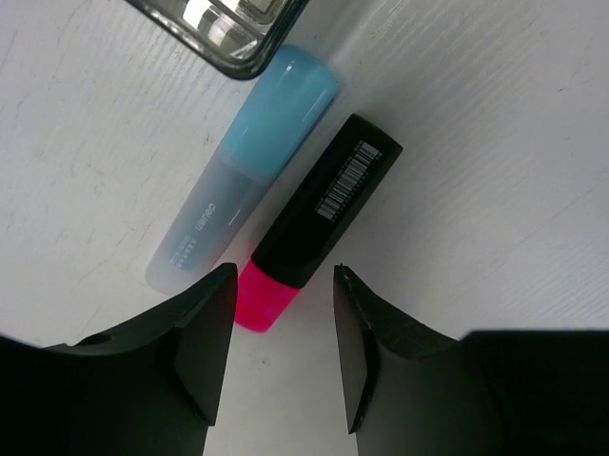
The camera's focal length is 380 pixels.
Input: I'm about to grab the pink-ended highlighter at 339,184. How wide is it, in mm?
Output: 25 mm
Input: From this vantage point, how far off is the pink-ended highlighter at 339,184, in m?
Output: 0.141 m
